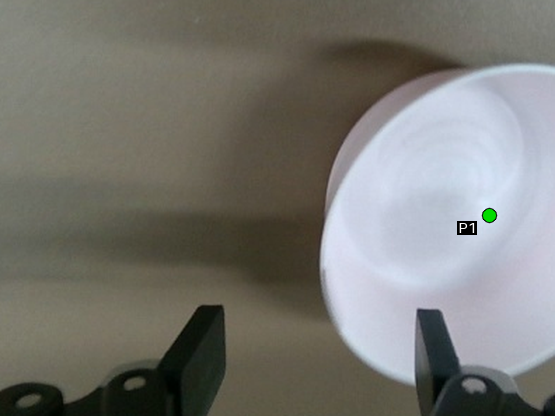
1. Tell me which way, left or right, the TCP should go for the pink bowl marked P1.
Right
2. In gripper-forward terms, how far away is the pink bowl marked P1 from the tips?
About 5.5 cm
